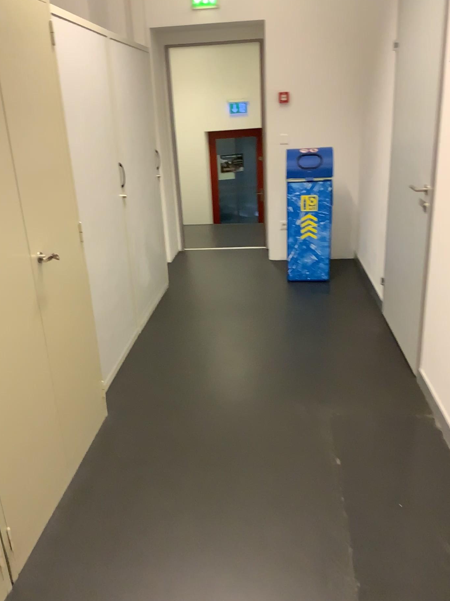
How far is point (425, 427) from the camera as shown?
2444 millimetres

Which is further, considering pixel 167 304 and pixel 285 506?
pixel 167 304

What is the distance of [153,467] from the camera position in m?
2.25

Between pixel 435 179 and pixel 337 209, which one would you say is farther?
pixel 337 209

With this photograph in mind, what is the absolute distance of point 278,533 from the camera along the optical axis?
1883 millimetres

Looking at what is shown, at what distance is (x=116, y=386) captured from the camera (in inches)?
114

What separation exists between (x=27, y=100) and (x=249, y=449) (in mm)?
1664

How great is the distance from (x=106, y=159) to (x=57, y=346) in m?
1.25

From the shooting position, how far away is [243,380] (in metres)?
2.92

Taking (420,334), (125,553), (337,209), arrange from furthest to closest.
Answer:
1. (337,209)
2. (420,334)
3. (125,553)

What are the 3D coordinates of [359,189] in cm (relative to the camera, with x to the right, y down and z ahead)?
(124, -103, 478)

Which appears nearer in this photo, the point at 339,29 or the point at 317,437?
the point at 317,437

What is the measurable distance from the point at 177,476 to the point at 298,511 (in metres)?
0.52

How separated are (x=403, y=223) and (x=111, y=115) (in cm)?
187

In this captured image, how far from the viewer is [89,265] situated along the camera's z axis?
96.5 inches

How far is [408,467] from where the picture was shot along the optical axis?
7.19 feet

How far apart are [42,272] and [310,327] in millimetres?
2123

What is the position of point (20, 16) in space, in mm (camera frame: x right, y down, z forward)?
(-683, -945, 1715)

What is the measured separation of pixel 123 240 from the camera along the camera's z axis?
3.17 metres

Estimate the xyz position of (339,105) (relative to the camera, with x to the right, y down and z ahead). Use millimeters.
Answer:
(1019, -1730, 4579)

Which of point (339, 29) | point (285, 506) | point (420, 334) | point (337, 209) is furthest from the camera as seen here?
point (337, 209)

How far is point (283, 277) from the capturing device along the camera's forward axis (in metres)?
4.61

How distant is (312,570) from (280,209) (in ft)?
11.5
